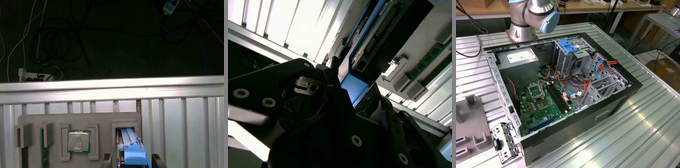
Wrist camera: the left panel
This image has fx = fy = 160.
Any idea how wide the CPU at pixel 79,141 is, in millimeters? Just about 36 millimeters.
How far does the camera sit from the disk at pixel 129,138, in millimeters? Approximately 176 millimeters.
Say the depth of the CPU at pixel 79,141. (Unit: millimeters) Roughly 254 millimeters.
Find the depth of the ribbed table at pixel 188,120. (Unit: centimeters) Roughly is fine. Looks like 28 centimeters.
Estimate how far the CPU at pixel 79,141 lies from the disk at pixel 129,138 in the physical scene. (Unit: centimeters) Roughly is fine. It comes to 11 centimeters.
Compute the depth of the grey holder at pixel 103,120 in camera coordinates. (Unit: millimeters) The grey holder at pixel 103,120 sits about 267 millimeters away.
